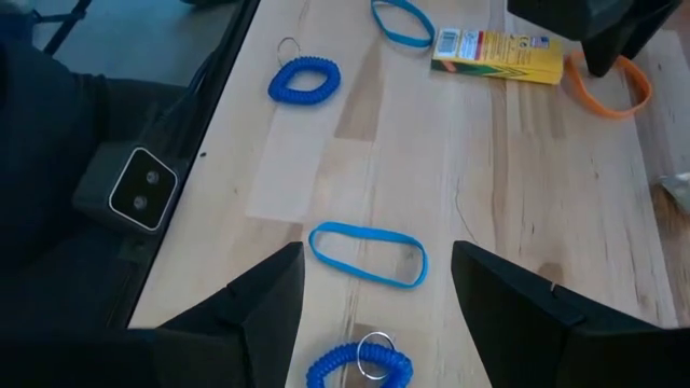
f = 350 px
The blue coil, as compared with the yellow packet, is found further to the left in the image.
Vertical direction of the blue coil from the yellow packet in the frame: down
